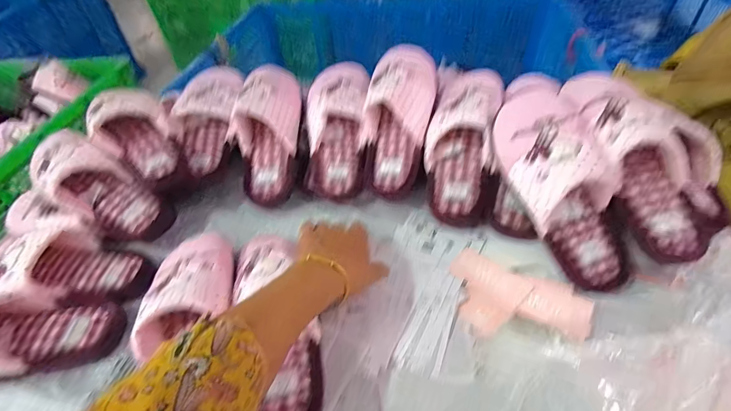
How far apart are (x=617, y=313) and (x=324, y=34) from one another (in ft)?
5.127

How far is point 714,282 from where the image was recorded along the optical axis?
0.422m

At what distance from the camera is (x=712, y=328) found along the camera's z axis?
1.213 feet

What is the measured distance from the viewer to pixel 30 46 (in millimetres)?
1616

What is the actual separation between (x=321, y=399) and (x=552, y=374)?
23.0cm

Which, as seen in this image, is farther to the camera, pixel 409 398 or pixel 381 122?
pixel 381 122

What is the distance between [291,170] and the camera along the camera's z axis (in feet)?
2.010

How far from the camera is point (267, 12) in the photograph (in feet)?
4.424

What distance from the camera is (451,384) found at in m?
0.393

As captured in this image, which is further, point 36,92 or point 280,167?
point 36,92

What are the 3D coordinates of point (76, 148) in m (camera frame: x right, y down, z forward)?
(-0.419, -0.082, 0.552)

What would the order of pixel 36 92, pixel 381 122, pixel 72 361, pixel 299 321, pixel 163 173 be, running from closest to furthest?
pixel 299 321, pixel 72 361, pixel 163 173, pixel 381 122, pixel 36 92

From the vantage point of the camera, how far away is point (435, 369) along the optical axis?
15.98 inches

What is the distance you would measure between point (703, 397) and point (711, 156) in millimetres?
353

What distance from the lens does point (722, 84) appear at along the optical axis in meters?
1.021

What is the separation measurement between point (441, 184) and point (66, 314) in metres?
0.509

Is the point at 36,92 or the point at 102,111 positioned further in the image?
the point at 36,92

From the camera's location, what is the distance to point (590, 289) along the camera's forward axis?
453 millimetres

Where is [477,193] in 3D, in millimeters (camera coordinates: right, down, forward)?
(155, -17, 530)

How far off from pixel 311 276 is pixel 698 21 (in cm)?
206.0

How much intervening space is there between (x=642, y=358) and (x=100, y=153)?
0.712m

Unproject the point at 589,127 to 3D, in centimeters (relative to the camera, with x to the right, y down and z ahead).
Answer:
(27.5, -9.6, 46.7)

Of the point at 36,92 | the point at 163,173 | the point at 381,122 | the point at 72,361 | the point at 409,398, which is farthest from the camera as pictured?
the point at 36,92
